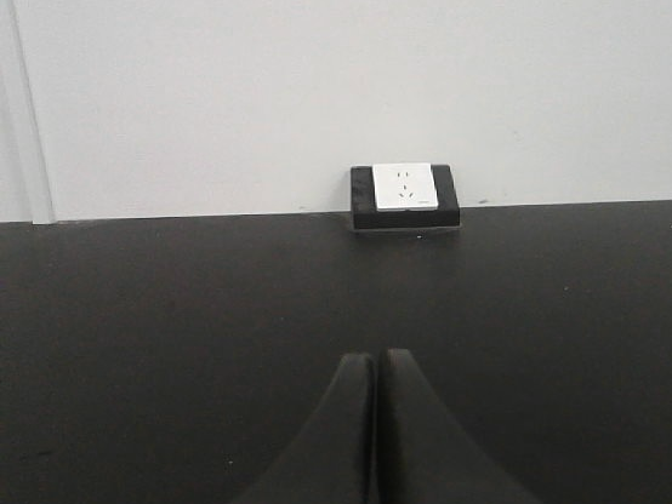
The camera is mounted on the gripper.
To pick up the wall socket at (x=405, y=187), how wide is it across? Report lengths in mm. Format: JSON Answer: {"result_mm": 84}
From the camera, how far is the wall socket at (x=405, y=187)? Report lengths in mm. Format: JSON Answer: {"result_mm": 832}
